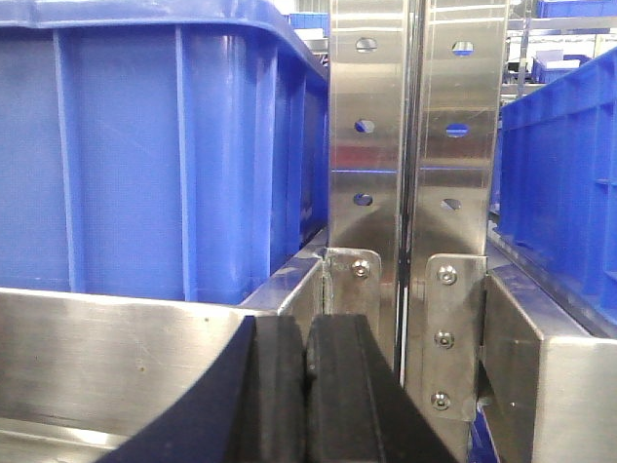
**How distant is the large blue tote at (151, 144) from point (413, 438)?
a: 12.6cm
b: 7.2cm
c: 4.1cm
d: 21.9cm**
d

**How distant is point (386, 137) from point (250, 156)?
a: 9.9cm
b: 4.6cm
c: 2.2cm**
a

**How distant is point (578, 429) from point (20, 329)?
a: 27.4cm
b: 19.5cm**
a

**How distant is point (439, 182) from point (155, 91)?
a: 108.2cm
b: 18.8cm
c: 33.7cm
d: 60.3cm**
b

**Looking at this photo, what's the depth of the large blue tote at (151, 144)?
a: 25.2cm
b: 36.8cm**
a

